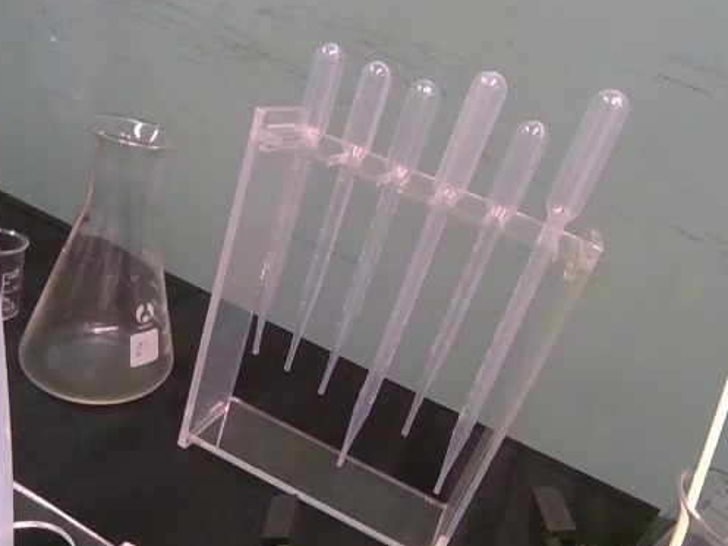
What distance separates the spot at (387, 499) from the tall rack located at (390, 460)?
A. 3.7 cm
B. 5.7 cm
A

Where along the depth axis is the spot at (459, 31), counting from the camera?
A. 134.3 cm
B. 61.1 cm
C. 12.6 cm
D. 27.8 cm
B

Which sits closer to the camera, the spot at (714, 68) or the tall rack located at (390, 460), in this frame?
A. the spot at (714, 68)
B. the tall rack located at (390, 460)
B

